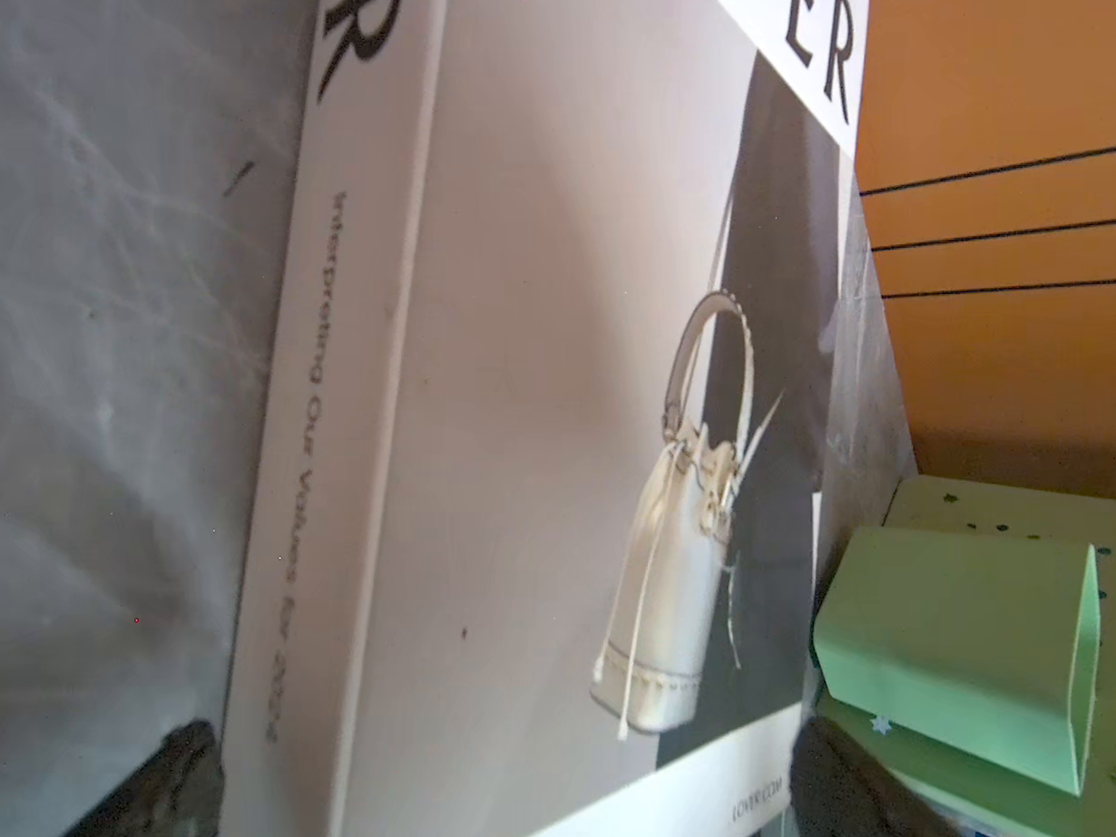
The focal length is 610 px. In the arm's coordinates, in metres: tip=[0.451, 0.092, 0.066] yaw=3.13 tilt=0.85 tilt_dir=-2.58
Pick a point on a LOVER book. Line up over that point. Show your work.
LOVER book: pixel (557, 392)
Where the gripper would land: (462, 733)
Offset right in the image ≈ 0.022 m
Offset up in the image ≈ 0.053 m
Image right, in the arm's axes = (cos(yaw), sin(yaw)) = (cos(3.13), sin(3.13)) = (-1.000, 0.012)
Image up, in the arm's axes = (-sin(yaw), cos(yaw)) = (-0.012, -1.000)
Move = offset right * image right + offset up * image up = 0.022 * (-1.000, 0.012) + 0.053 * (-0.012, -1.000) = (-0.023, -0.053) m
Target = tip + move = (0.451, 0.092) + (-0.023, -0.053) = (0.428, 0.039) m
Distance to move = sqrt((-0.023)^2 + (-0.053)^2) = 0.058 m
Lined up before the move (within 0.02 m)? 0.058 >= 0.02, so no
